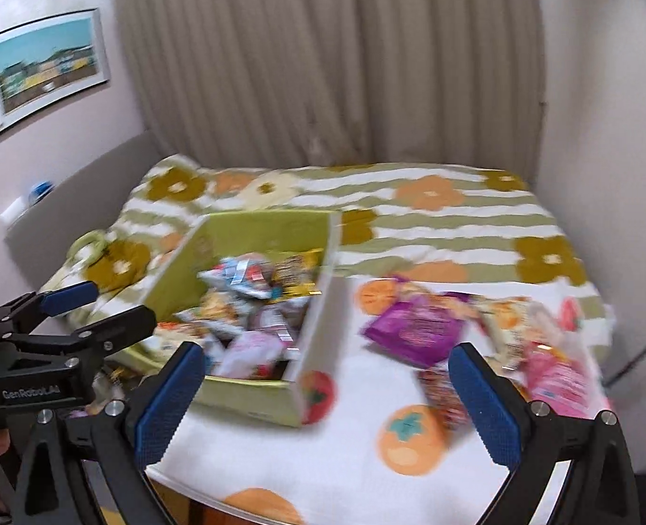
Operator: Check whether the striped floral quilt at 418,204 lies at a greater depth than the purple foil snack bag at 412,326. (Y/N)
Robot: Y
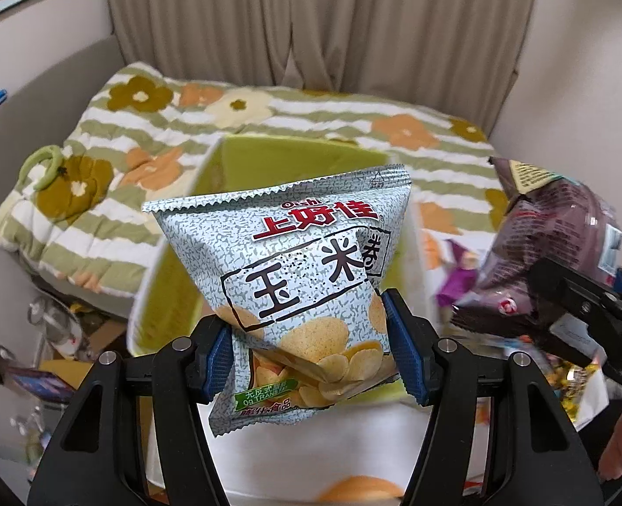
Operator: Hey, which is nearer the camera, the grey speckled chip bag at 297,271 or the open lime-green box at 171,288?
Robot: The grey speckled chip bag
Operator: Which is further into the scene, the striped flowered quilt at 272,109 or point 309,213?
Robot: The striped flowered quilt at 272,109
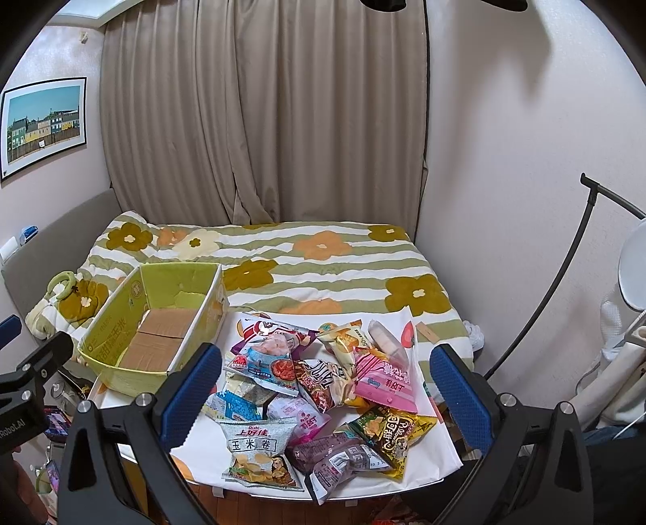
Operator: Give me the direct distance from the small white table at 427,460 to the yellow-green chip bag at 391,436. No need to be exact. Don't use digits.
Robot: Eight centimetres
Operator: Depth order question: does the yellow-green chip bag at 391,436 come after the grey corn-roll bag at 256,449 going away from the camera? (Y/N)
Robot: Y
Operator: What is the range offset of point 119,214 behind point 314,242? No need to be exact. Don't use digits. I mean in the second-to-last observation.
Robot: Fifty-three centimetres
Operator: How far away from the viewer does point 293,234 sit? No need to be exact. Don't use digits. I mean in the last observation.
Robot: One hundred thirty-four centimetres
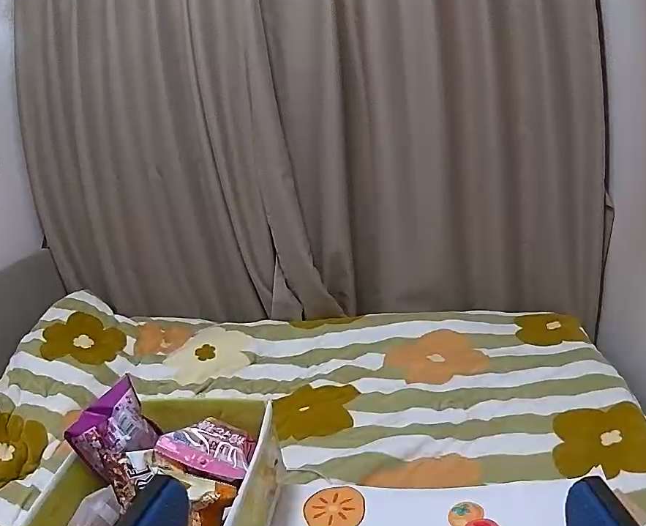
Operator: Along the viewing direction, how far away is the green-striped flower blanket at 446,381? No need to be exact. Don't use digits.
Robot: One hundred eleven centimetres
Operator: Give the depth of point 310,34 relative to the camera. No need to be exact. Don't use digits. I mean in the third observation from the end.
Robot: Ninety-one centimetres
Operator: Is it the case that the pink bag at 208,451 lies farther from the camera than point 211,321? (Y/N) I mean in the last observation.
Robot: N
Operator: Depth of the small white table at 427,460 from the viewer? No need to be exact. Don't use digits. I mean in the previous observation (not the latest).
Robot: Twenty-seven centimetres
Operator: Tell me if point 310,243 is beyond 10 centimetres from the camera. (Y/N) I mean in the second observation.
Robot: N
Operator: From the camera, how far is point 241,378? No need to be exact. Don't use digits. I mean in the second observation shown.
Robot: Nine centimetres
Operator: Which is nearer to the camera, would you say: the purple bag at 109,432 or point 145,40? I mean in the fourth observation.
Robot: The purple bag at 109,432
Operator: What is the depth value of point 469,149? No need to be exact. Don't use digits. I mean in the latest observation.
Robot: One hundred forty-five centimetres
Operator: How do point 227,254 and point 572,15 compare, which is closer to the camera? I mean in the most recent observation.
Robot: Point 572,15
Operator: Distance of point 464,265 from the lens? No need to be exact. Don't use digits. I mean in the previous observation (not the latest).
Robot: One hundred two centimetres
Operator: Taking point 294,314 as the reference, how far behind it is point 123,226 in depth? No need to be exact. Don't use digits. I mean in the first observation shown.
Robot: Sixty-four centimetres
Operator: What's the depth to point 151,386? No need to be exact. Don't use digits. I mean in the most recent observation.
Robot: One hundred twenty-three centimetres
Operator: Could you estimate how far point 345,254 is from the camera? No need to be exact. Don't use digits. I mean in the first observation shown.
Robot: Eighty-six centimetres
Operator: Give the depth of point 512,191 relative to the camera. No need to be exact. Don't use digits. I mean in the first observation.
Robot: One hundred two centimetres
